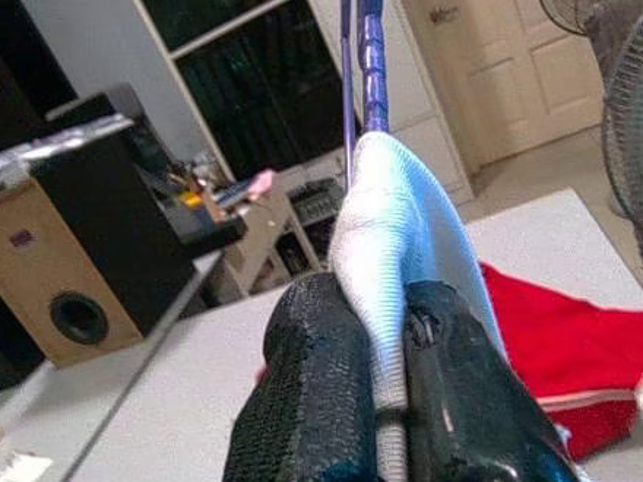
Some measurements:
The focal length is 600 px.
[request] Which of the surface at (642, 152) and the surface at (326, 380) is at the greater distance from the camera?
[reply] surface at (642, 152)
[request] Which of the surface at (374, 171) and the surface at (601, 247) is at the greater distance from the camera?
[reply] surface at (601, 247)
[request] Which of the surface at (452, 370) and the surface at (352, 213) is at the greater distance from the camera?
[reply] surface at (352, 213)
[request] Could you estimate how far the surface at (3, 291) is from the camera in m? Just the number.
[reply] 1.030
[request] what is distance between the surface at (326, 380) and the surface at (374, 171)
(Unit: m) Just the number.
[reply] 0.038
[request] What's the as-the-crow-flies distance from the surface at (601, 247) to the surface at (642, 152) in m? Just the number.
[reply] 0.237
